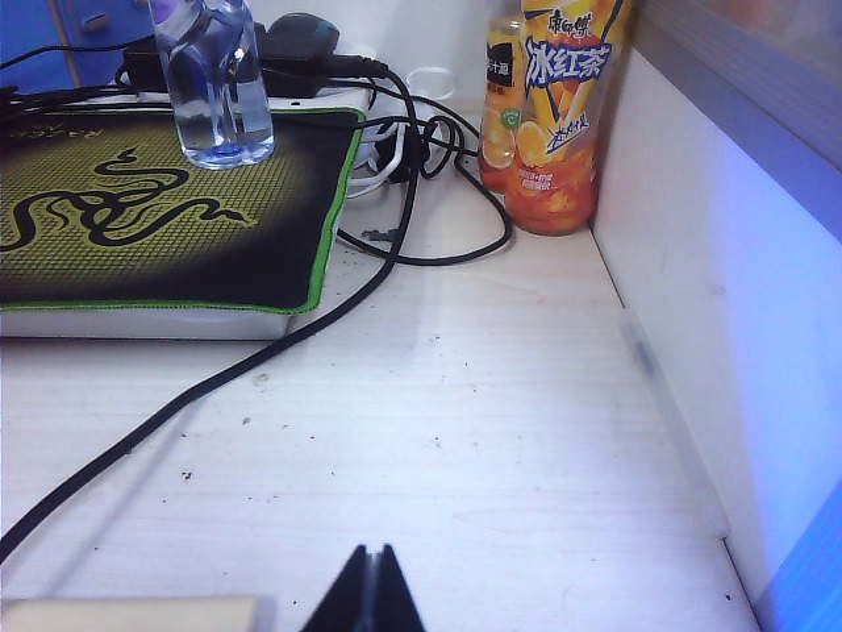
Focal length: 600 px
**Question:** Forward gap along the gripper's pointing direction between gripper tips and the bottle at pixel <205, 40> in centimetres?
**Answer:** 29.6 cm

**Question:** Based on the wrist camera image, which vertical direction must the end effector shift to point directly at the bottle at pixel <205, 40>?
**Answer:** up

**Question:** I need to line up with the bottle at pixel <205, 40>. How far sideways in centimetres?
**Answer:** 12.0 cm left

